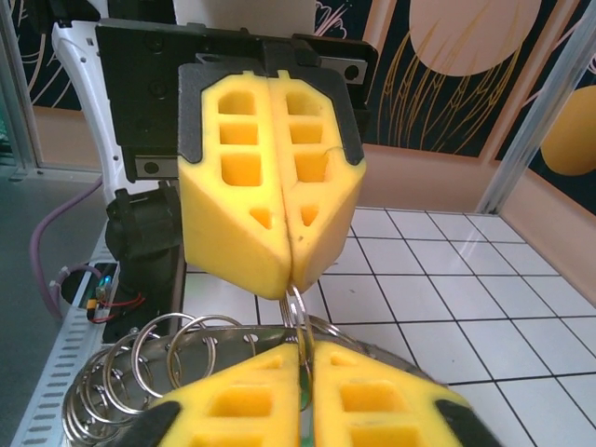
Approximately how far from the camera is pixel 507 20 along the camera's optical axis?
681mm

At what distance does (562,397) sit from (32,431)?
0.607 meters

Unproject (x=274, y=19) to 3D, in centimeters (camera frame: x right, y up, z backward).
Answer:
(-0.9, 8.0, -13.9)

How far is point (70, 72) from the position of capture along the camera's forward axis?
0.394 m

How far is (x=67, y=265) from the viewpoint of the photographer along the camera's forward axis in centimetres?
50.1

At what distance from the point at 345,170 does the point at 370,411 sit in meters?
0.058

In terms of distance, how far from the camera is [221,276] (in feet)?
0.328

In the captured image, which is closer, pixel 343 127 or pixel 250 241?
pixel 250 241

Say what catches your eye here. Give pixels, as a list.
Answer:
- keyring (93,400)

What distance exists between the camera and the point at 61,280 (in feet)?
1.538

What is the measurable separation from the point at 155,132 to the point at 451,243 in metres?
0.698

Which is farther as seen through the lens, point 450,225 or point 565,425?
point 450,225

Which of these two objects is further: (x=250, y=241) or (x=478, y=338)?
(x=478, y=338)

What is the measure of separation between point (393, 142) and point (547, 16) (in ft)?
1.168

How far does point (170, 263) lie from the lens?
0.474 meters

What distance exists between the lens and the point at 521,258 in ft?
2.402

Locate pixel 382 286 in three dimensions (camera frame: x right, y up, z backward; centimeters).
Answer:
(13.5, -9.4, -58.9)

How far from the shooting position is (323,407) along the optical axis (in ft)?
0.203
